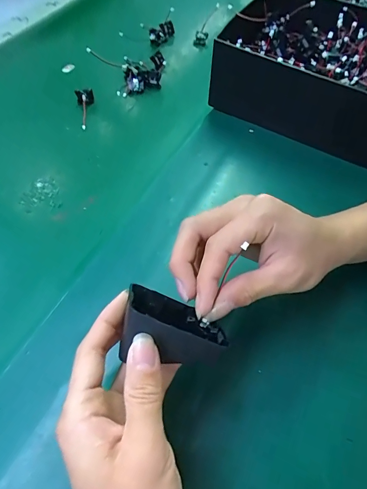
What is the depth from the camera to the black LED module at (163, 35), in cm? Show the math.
Edges: (149, 39), (174, 28)
Actual size across the view ≈ 4.7 cm
Size in pixels = √((174 - 149)² + (39 - 28)²) = 27 px
Focal length ≈ 350 px
Depth = focal length × actual size / size in pixels = 350 × 4.7 / 27 = 60.9 cm
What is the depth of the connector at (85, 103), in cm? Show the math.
Edges: (76, 89), (84, 130)
Actual size across the view ≈ 5.7 cm
Size in pixels = √((84 - 76)² + (130 - 89)²) = 42 px
Depth = focal length × actual size / size in pixels = 350 × 5.7 / 42 = 47.5 cm
